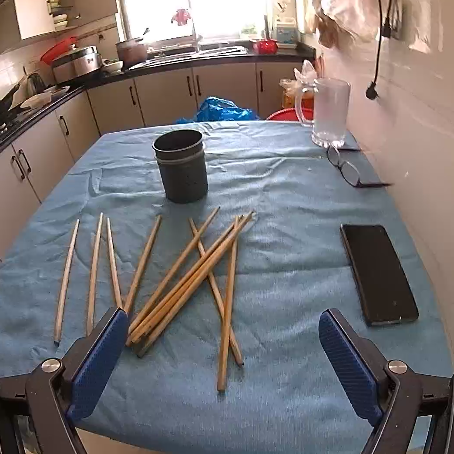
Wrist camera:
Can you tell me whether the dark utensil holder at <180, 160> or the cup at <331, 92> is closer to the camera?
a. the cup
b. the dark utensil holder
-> b.
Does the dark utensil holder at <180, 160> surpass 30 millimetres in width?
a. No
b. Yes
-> b.
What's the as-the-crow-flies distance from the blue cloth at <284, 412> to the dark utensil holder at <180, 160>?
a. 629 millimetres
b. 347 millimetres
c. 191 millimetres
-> b.
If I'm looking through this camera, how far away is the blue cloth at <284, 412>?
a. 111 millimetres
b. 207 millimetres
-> b.
